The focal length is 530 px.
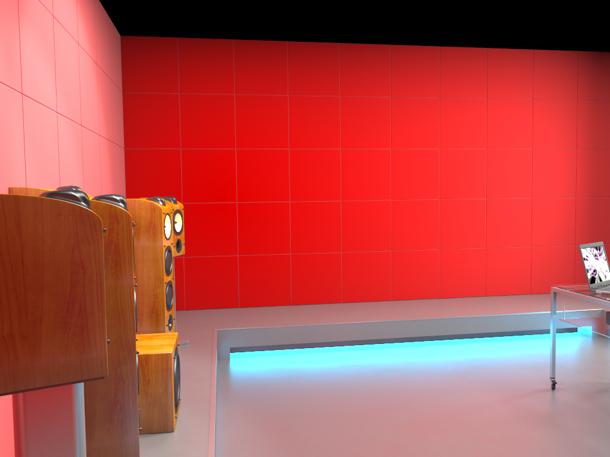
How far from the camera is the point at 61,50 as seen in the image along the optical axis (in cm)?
290

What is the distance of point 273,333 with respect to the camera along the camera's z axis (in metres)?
4.26

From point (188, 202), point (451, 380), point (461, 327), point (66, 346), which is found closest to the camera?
point (66, 346)

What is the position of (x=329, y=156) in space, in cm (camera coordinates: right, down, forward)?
(24, -69, 506)

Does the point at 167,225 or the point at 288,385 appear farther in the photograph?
the point at 288,385

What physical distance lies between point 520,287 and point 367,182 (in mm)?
1959

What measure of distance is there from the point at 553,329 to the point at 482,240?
6.53 feet

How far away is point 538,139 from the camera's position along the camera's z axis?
5.40 meters

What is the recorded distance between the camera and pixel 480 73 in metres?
5.26

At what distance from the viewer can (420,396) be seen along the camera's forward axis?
338cm

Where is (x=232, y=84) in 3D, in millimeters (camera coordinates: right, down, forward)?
(-674, -1334, 4878)

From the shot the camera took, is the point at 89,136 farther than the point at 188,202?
No

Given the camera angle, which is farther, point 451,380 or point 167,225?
point 451,380

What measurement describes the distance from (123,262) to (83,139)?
1.99 meters

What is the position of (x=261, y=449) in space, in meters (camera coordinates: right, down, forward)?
(-0.22, 1.13, 2.70)

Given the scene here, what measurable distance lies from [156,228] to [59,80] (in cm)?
95

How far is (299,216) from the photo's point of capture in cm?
505

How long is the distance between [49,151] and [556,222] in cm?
482

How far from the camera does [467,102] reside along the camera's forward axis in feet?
17.2

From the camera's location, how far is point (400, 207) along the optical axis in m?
5.20

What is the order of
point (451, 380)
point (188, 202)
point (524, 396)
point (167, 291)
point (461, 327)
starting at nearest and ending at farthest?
1. point (167, 291)
2. point (524, 396)
3. point (451, 380)
4. point (461, 327)
5. point (188, 202)

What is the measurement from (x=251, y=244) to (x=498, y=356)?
2.36 m

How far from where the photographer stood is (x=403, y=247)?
5230 millimetres
